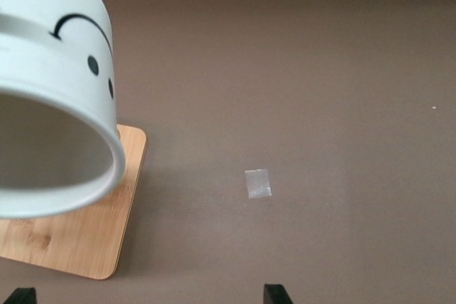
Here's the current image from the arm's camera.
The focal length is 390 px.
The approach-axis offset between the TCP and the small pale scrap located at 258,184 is 24 centimeters.
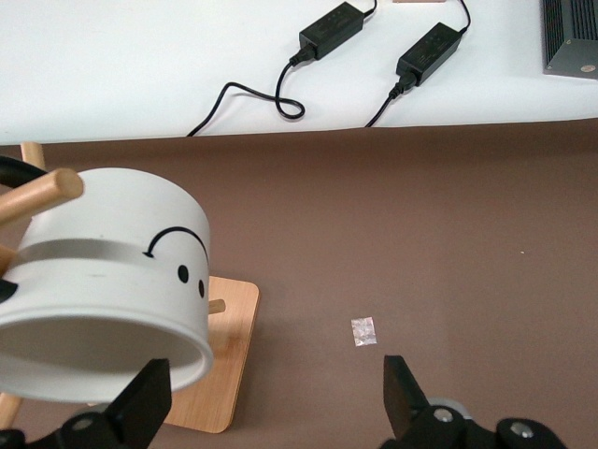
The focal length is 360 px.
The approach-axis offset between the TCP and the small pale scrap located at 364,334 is 24 centimeters.
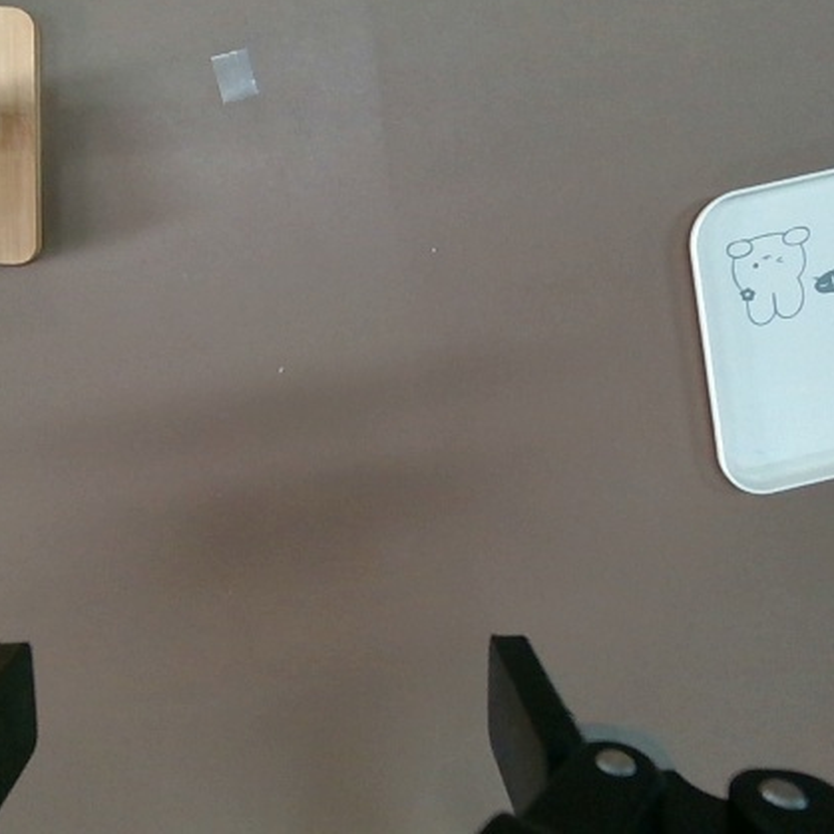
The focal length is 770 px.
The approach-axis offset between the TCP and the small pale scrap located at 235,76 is 36 centimeters.
